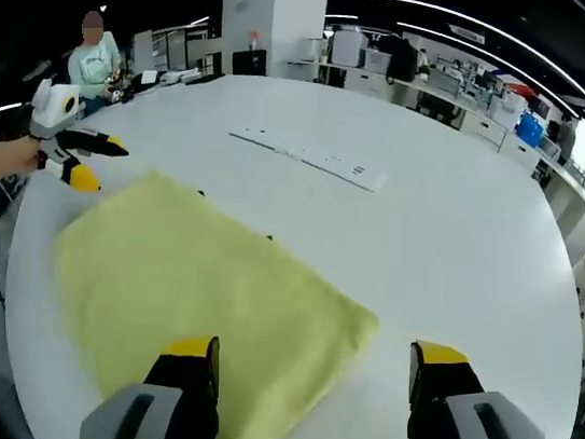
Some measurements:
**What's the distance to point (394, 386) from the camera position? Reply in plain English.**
Its depth is about 12.0 centimetres.

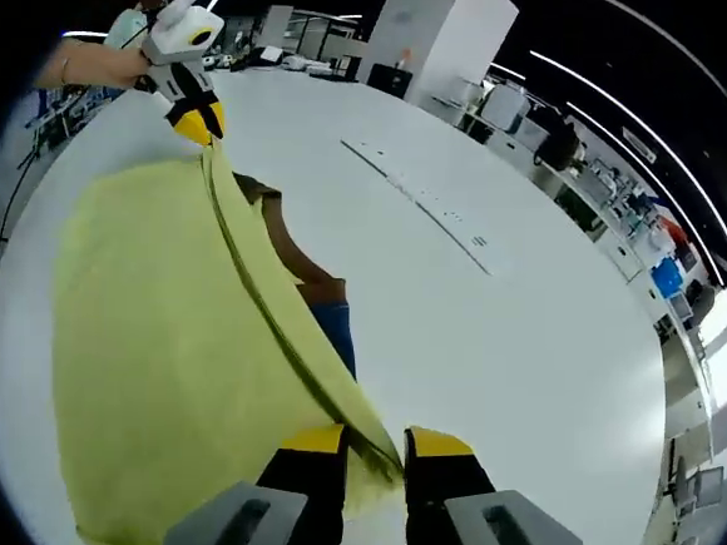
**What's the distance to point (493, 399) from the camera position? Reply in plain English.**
Its depth is about 15.2 centimetres.

